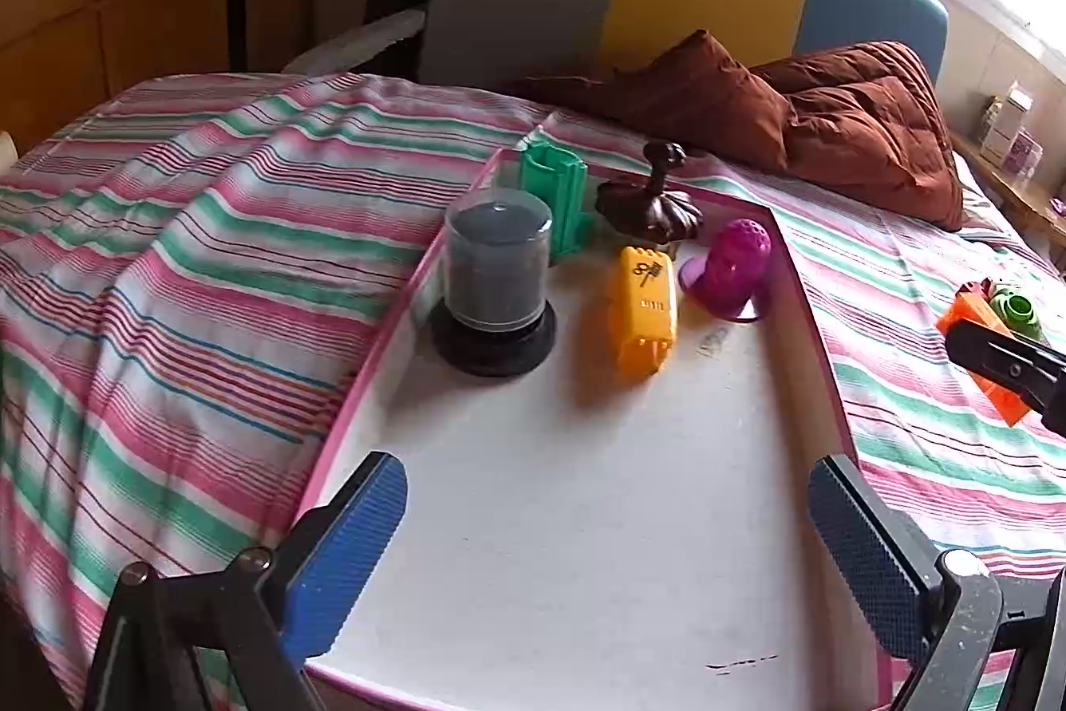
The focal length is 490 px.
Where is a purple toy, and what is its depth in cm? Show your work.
Location: (730, 266)
Opposite edges: (712, 315), (739, 217)
Span in the image = √((739 − 712)² + (315 − 217)²) = 102 px
Physical span ≈ 5.6 cm
Depth = focal length × physical span ÷ span in the image = 490 × 5.6 ÷ 102 = 26.9 cm
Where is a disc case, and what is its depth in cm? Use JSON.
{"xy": [495, 290], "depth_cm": 18.6}
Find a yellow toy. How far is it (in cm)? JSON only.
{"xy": [646, 305], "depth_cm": 21.5}
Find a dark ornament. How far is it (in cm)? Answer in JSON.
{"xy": [650, 210], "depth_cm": 26.8}
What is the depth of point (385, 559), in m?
0.139
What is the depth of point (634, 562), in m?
0.158
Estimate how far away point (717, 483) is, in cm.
18.7
